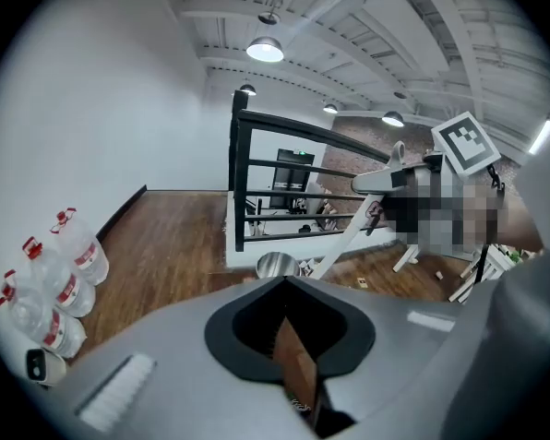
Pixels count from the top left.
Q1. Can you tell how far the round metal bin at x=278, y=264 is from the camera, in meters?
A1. 0.84 m, roughly.

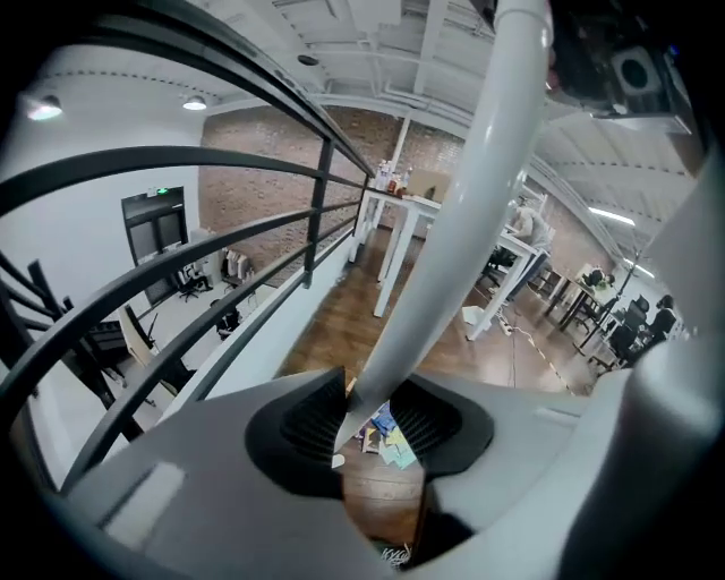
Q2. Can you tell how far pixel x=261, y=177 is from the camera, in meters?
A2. 3.42 m, roughly.

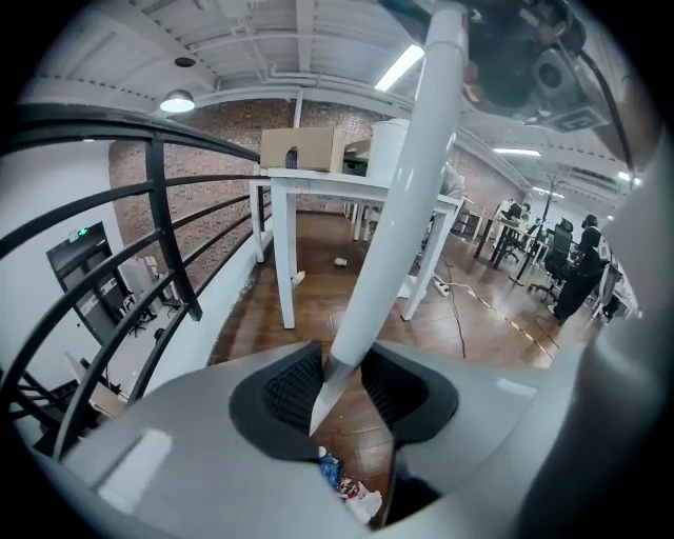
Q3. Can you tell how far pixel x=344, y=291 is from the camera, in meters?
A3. 1.18 m, roughly.

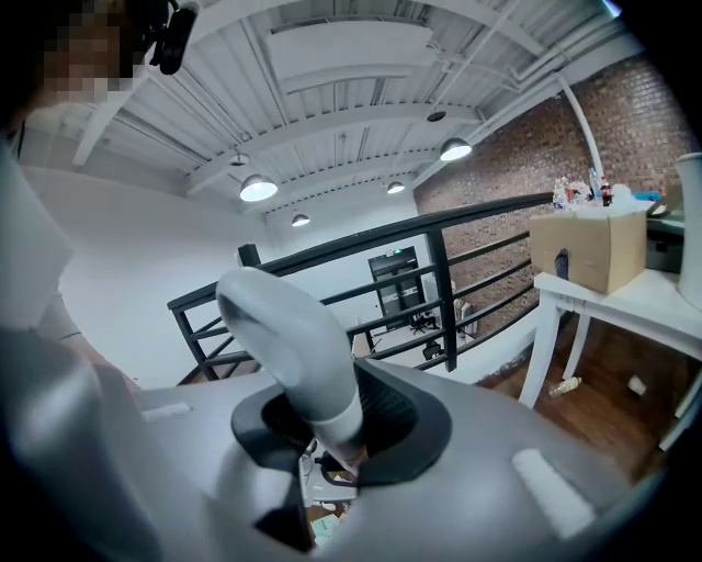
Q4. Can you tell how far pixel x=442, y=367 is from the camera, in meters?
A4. 0.85 m, roughly.

